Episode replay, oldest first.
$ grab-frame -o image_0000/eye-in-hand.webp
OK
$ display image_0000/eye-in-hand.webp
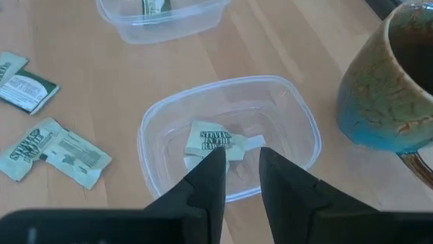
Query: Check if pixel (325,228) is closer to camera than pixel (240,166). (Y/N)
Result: Y.
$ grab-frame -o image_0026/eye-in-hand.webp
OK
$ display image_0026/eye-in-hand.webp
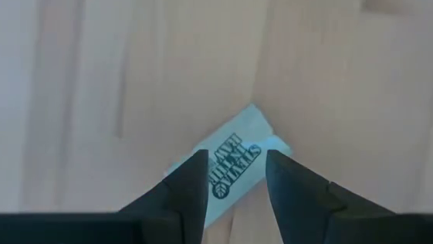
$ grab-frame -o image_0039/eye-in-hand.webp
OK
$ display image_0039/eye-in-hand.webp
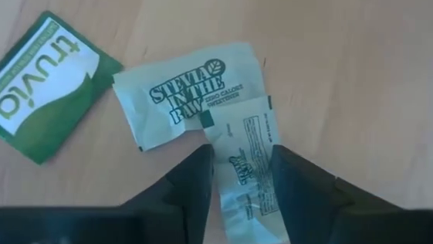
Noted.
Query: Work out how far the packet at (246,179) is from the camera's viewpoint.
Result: 11.0 centimeters.
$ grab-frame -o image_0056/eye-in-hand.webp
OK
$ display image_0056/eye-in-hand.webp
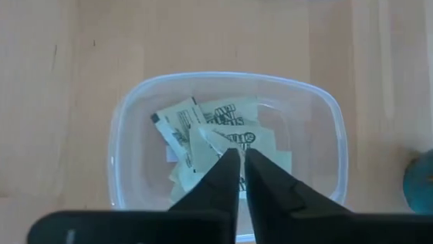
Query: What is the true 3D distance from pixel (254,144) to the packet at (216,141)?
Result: 2.7 centimeters.
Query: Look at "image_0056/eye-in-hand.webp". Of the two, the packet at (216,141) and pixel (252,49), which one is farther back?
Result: Pixel (252,49).
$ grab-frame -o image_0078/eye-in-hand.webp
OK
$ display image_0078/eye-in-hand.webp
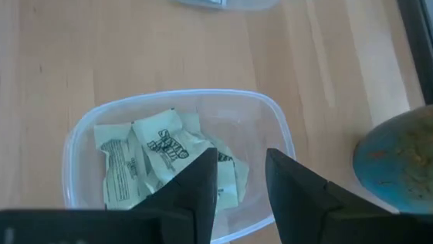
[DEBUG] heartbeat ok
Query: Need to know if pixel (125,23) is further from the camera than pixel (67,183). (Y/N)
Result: Y.
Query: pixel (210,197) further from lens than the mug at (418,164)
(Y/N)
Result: N.
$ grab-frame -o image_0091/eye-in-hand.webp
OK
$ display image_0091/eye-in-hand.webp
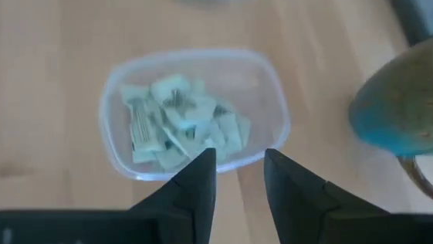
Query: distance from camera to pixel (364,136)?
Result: 26.2 centimeters.
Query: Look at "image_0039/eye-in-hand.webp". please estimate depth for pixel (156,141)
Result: 10.7 centimeters.
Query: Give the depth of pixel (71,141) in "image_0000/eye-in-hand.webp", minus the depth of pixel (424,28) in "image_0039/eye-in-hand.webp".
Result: 12.4 centimeters.
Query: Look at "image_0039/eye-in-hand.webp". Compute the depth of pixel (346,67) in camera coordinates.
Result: 11.6 centimeters.
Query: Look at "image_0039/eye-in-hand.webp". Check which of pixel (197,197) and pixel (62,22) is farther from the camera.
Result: Pixel (62,22).
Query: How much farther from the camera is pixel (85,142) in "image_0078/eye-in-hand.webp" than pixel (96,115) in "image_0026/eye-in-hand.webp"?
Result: 4.5 centimeters.
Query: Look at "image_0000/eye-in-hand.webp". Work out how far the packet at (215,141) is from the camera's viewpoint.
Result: 24.0 centimeters.
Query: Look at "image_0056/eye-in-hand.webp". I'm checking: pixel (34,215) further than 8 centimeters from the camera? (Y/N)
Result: Y.
